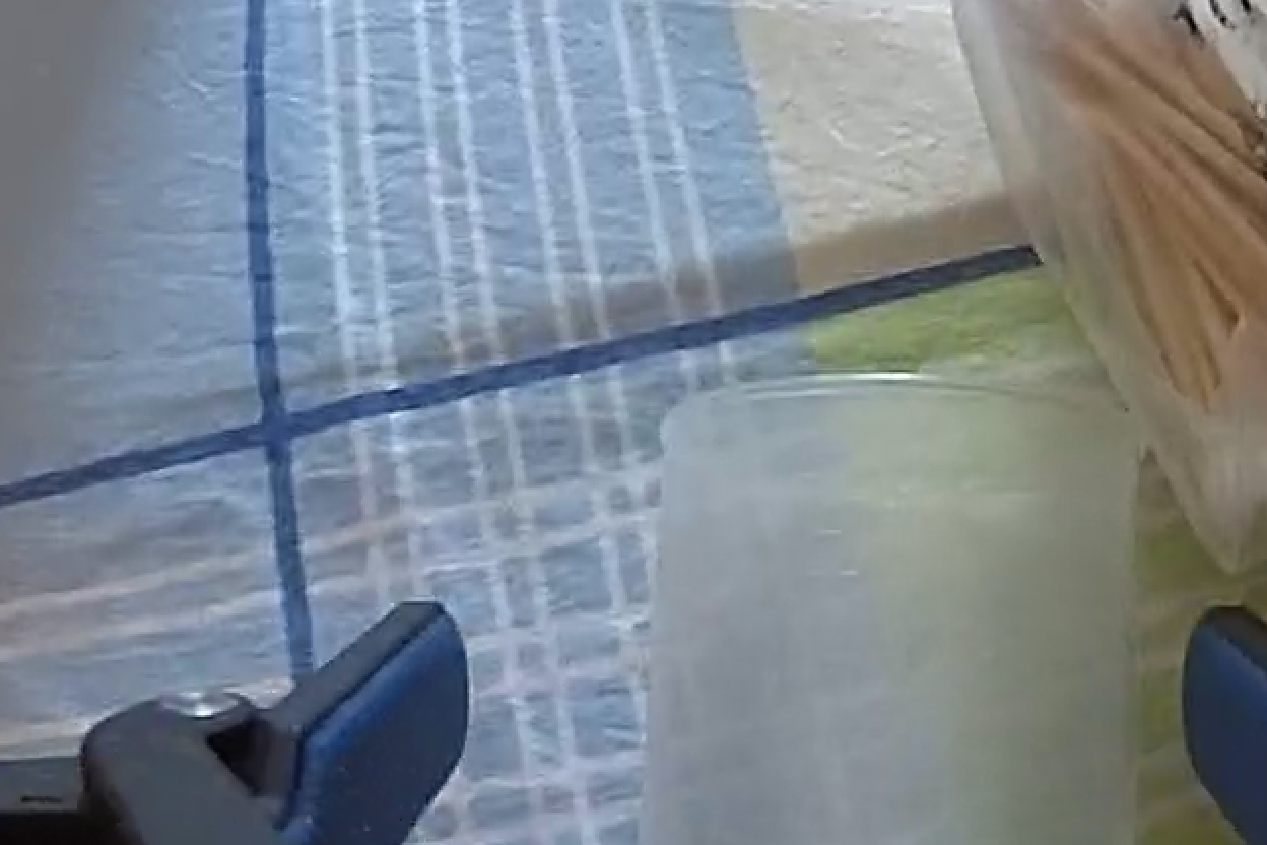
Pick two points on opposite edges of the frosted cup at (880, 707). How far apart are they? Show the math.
True size ≈ 5.5 cm
Edge pixels: (650, 700), (1135, 716)
Size in pixels = √((1135 − 650)² + (716 − 700)²) = 485 px
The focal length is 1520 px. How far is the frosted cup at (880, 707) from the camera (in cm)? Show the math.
Depth = focal length × true size / size in pixels = 1520 × 5.5 / 485 = 17.2 cm
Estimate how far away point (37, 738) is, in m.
0.17
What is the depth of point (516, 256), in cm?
19.3
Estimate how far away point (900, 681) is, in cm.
16.6
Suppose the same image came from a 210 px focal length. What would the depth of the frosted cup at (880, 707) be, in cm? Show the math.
Depth = focal length × true size / size in pixels = 210 × 5.5 / 485 = 2.4 cm
